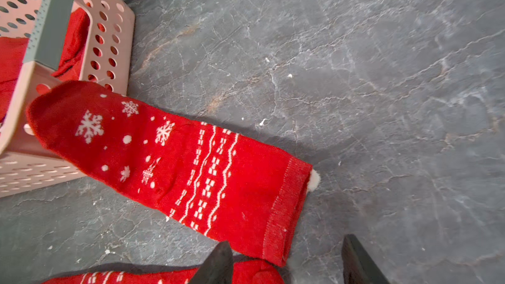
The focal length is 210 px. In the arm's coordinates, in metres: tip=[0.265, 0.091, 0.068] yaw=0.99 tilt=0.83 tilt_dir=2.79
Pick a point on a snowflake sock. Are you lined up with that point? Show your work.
Snowflake sock: pixel (223, 182)
Spot straight below the gripper: (305, 243)
Offset right in the picture ≈ -0.067 m
Offset up in the picture ≈ 0.041 m
Picture right, in the arm's axes = (cos(yaw), sin(yaw)) = (cos(0.99), sin(0.99)) = (0.549, 0.836)
Picture up, in the arm's axes = (-sin(yaw), cos(yaw)) = (-0.836, 0.549)
Move = offset right · picture right + offset up · picture up = -0.067 · (0.549, 0.836) + 0.041 · (-0.836, 0.549) = (-0.071, -0.034) m
Target = tip + move = (0.265, 0.091) + (-0.071, -0.034) = (0.194, 0.057) m
Distance to move = √((-0.071)² + (-0.034)²) = 0.079 m
Lined up (within 0.02 m)? 0.079 ≥ 0.02, so no
